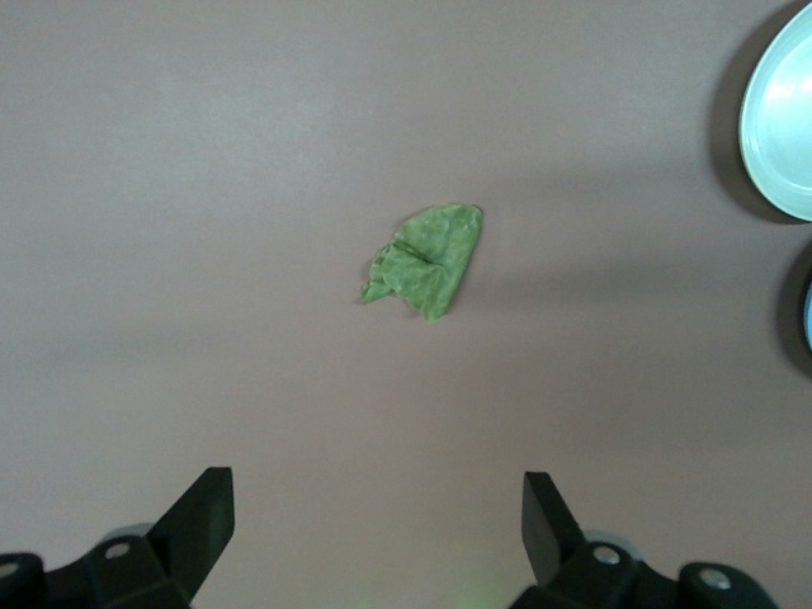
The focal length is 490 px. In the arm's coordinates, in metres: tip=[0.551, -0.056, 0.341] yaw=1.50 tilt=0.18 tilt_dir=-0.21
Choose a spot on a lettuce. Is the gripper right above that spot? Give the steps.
Lettuce: at (425, 263)
Spot straight below the gripper: (407, 284)
Gap right in the picture ~ 0.019 m
Gap up in the picture ~ 0.020 m
Picture right, in the arm's axes = (cos(yaw), sin(yaw)) = (cos(1.50), sin(1.50)) = (0.071, 0.997)
Picture up, in the arm's axes = (-sin(yaw), cos(yaw)) = (-0.997, 0.071)
Move = gap right * picture right + gap up * picture up = 0.019 * (0.071, 0.997) + 0.020 * (-0.997, 0.071) = (-0.019, 0.020) m
Target = tip + move = (0.551, -0.056) + (-0.019, 0.020) = (0.532, -0.036) m
Distance to move = sqrt((-0.019)**2 + 0.020**2) = 0.028 m
Lined up (within 0.02 m)? 0.028 >= 0.02, so no
